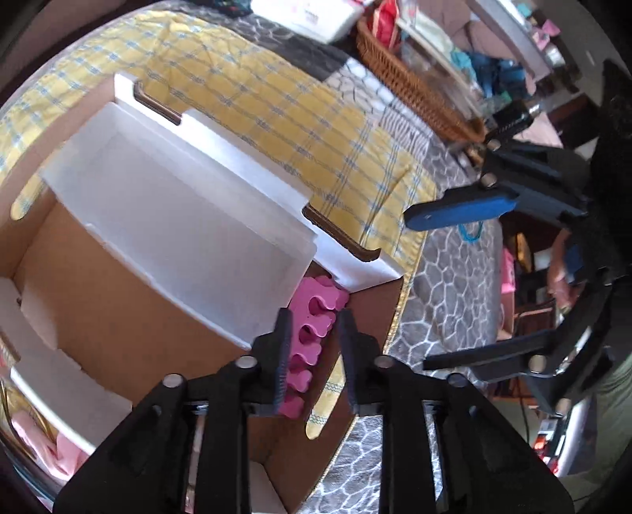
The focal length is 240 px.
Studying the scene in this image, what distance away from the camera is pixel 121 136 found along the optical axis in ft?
0.354

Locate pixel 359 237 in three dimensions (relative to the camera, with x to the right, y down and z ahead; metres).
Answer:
(0.043, -0.017, 0.229)

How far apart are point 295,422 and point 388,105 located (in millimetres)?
420

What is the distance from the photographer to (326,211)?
0.718 ft

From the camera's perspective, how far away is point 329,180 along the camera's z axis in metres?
0.231

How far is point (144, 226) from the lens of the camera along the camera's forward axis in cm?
11.2

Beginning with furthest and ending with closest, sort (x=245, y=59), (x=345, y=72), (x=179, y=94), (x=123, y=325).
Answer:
(x=345, y=72)
(x=245, y=59)
(x=179, y=94)
(x=123, y=325)

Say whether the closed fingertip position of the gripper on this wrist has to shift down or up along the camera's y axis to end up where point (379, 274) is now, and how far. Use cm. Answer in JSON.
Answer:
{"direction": "up", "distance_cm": 2.1}

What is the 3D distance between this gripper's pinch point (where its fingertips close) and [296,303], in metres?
0.037

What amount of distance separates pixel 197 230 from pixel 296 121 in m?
0.172

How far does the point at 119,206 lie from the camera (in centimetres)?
10.5

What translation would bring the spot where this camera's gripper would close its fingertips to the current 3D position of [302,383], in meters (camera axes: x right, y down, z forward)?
(-0.008, 0.054, 0.021)

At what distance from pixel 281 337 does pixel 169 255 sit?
0.078 m

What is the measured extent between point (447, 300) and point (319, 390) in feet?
0.693

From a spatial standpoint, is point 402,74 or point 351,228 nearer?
point 351,228

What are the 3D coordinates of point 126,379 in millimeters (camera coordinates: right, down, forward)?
(-126, 84, 112)

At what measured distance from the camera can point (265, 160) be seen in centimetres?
13.4

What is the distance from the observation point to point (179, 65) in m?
0.179

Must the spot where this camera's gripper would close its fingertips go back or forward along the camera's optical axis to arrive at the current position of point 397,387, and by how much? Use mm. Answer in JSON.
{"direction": "back", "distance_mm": 68}

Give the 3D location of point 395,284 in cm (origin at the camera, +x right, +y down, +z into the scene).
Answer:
(5.4, 2.0, 15.6)

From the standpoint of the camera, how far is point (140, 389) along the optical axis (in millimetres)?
115

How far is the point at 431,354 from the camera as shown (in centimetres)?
24.0

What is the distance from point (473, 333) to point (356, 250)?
27.6 centimetres

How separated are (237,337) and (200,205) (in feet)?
0.263

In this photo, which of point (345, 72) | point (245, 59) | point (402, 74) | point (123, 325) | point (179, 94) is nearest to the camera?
point (123, 325)

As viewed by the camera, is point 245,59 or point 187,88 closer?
point 187,88
